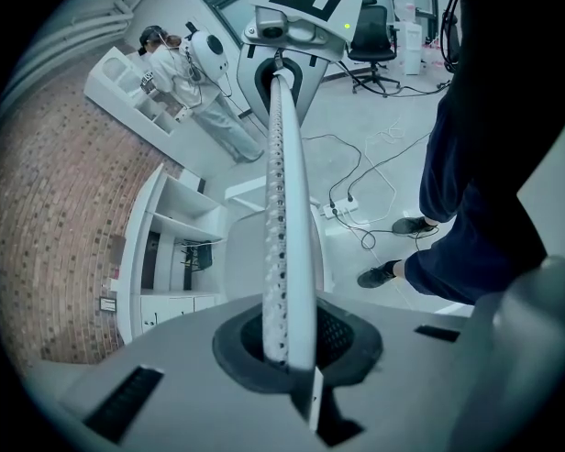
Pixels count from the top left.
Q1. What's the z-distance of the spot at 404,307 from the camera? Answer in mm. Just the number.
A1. 525

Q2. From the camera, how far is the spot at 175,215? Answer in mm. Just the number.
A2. 1217

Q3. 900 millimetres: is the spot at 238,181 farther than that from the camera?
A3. yes

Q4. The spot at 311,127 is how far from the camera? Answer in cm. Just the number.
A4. 119.4

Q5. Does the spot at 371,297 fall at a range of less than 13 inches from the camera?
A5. no

